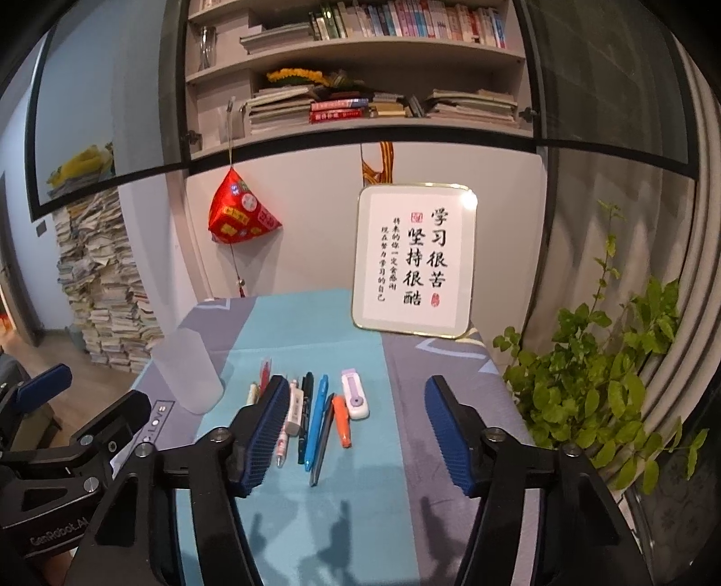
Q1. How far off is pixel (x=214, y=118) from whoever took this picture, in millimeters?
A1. approximately 618 mm

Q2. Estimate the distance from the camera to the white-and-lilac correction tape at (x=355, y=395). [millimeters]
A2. approximately 320 mm

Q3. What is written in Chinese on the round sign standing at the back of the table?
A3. The sign is rectangular with rounded corners, not round; its large text reads 学习很苦 坚持很酷.

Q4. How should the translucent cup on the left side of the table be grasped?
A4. Gently by its sides, without squeezing.

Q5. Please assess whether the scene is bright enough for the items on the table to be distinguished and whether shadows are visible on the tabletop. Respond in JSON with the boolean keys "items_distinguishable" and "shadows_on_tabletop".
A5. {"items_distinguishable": true, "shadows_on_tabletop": true}

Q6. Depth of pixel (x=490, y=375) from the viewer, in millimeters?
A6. approximately 341 mm

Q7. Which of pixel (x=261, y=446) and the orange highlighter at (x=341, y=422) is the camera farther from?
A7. the orange highlighter at (x=341, y=422)

